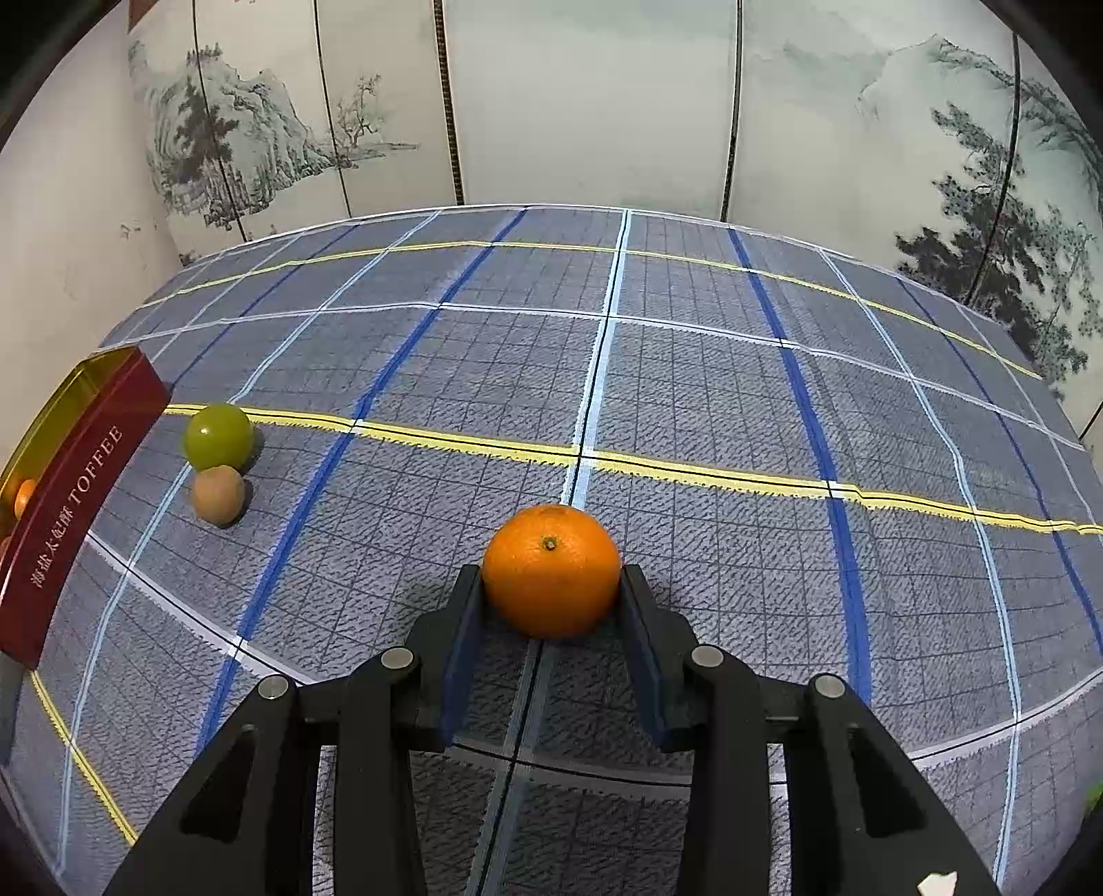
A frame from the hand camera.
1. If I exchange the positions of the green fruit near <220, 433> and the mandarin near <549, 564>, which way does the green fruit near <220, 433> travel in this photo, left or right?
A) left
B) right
B) right
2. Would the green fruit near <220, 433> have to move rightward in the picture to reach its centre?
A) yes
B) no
A) yes
